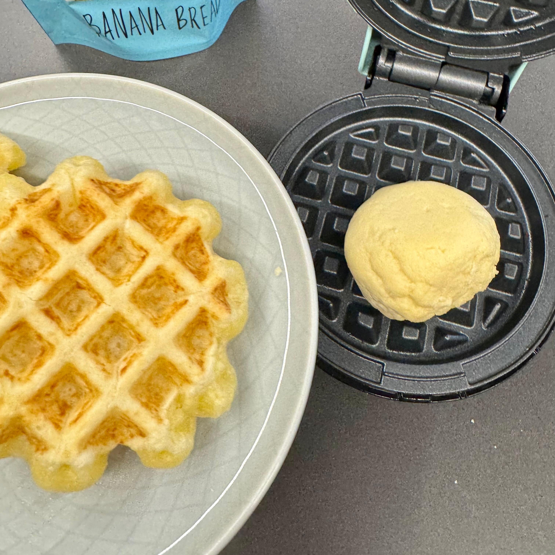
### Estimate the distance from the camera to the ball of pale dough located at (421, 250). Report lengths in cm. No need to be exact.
About 24 centimeters.

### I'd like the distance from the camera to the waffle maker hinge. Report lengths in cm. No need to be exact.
It's about 24 centimeters away.

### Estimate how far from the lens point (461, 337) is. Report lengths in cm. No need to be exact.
Looks like 26 centimeters.

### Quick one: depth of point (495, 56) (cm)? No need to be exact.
Around 23 centimeters.

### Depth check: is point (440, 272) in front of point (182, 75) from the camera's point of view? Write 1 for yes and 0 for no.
1

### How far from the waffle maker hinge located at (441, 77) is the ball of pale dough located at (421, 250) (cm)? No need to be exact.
It comes to 7 centimeters.

